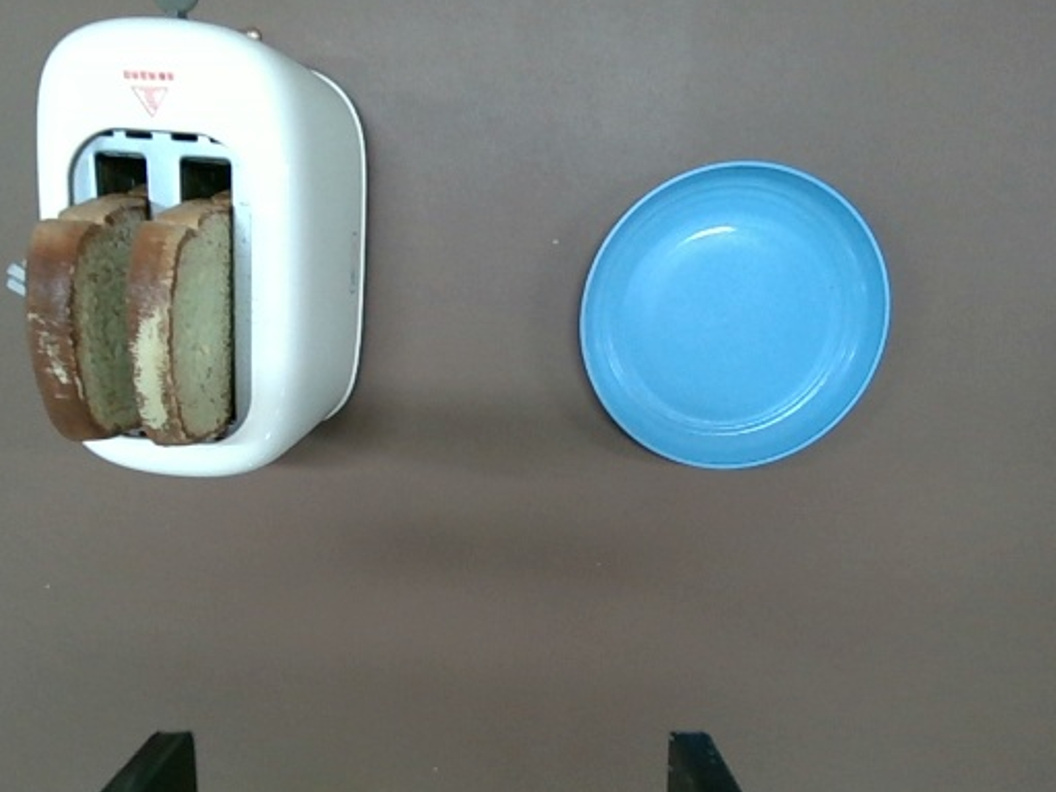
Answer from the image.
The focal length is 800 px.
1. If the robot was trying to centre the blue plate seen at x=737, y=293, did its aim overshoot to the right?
no
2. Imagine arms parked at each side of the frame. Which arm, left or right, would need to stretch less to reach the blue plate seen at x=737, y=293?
right
